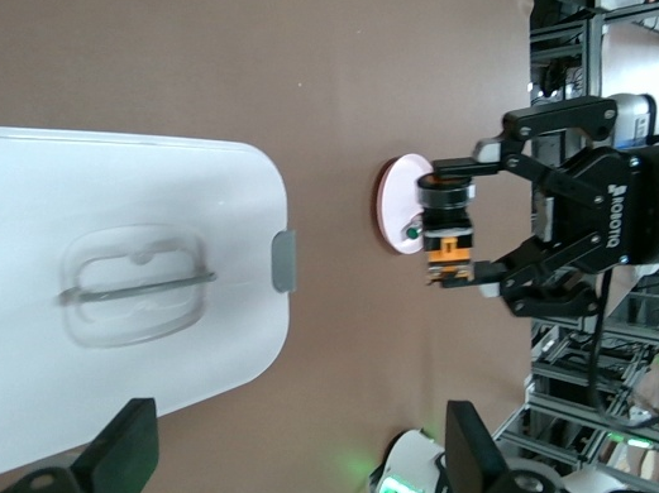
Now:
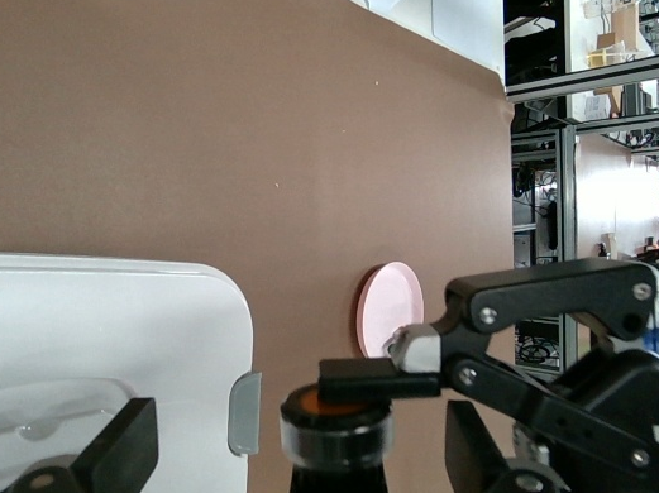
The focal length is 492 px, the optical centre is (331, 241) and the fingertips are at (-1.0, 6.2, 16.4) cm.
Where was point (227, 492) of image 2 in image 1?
[273, 318]
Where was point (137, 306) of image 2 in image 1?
[193, 173]
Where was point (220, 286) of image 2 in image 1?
[258, 160]
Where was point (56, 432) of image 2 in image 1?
[152, 260]
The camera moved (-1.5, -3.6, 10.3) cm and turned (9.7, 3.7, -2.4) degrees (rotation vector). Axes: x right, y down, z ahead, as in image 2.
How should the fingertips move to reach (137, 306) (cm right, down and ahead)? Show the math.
Same point in image 1: (193, 173)
Lens distortion: small
Without the rotation = (193, 173) rotated by (-9.7, -3.7, 2.4) degrees = (161, 250)
Parallax in y = 250 − 306 = -56 px
Pixels from centre = 250 − 241 = 9 px
Depth = (focal length × move down − pixels from centre × move ahead) ÷ parallax = (492 × (-3.6) − 9 × 10.3) ÷ (-56) = (-1771.2 − 92.7) ÷ (-56) = -1863.9 ÷ (-56) = 33.3 cm
Right of the camera = (x − centre x) × depth ÷ focal length = (137 − 331) × 33.3 ÷ 492 = -13.1 cm
Down from the camera = (y − centre y) × depth ÷ focal length = (306 − 241) × 33.3 ÷ 492 = 4.4 cm
From the fingertips = (right, down, depth) − fingertips = (-13.1, 4.4, 33.3) − (-1.0, 6.2, 16.4) = (-12.1, -1.8, 16.9) cm
If I closed now, would that point be between the fingertips? no
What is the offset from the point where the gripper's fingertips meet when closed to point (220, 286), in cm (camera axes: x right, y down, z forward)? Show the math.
Same point in image 1: (258, 160)
Lens distortion: small
Without the rotation = (258, 160) rotated by (-9.7, -3.7, 2.4) degrees = (228, 240)
Parallax in y = 240 − 286 = -46 px
Pixels from centre = 240 − 241 = -1 px
Depth = (focal length × move down − pixels from centre × move ahead) ÷ parallax = (492 × (-3.6) − (-1) × 10.3) ÷ (-46) = (-1771.2 − (-10.3)) ÷ (-46) = -1760.9 ÷ (-46) = 38.3 cm
Right of the camera = (x − centre x) × depth ÷ focal length = (220 − 331) × 38.3 ÷ 492 = -8.6 cm
Down from the camera = (y − centre y) × depth ÷ focal length = (286 − 241) × 38.3 ÷ 492 = 3.5 cm
From the fingertips = (right, down, depth) − fingertips = (-8.6, 3.5, 38.3) − (-1.0, 6.2, 16.4) = (-7.6, -2.7, 21.9) cm
If I closed now, would that point be between the fingertips? no
